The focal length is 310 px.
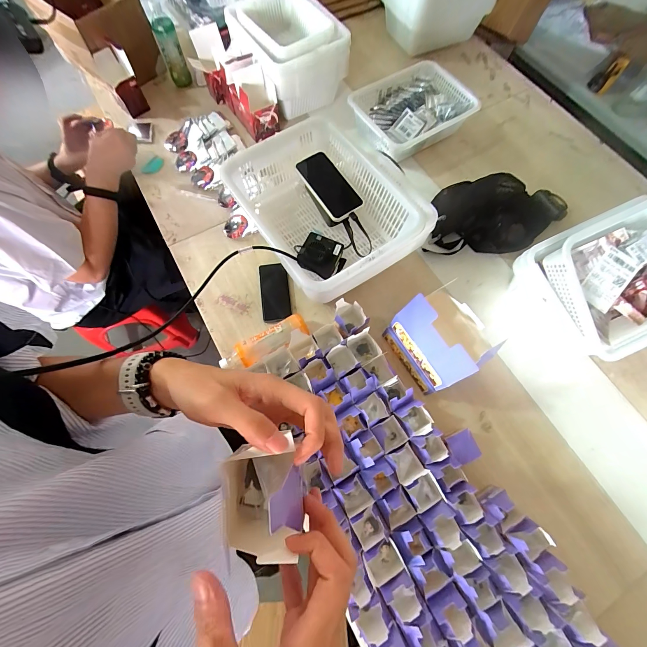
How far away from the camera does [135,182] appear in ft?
3.077

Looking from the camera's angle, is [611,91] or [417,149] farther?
[611,91]

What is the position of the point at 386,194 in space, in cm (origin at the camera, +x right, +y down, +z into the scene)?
(12.7, -26.1, 62.3)

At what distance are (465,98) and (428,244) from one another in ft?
1.660

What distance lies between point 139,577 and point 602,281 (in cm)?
91.7

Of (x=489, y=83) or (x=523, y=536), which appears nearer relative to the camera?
(x=523, y=536)

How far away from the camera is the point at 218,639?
0.550 feet

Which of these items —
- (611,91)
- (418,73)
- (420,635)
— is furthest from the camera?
(611,91)

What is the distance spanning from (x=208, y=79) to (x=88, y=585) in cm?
127.2

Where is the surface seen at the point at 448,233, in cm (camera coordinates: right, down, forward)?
(35.5, -25.4, 87.6)

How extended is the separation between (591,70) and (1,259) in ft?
7.445

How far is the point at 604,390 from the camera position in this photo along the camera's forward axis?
741 mm

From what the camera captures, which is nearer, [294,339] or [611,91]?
[294,339]

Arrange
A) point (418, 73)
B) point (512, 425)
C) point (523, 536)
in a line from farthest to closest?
point (418, 73) → point (512, 425) → point (523, 536)

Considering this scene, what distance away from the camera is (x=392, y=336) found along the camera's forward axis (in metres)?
0.734

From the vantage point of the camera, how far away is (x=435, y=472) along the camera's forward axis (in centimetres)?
61.0

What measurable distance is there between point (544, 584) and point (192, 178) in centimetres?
127.3

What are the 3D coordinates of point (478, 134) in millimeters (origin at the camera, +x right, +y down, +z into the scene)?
(529, -646, 1055)

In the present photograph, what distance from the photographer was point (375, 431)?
651 mm

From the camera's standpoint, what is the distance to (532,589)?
539 millimetres

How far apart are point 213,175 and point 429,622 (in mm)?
1157

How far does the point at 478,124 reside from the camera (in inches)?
42.16

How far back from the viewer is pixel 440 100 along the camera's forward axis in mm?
1006
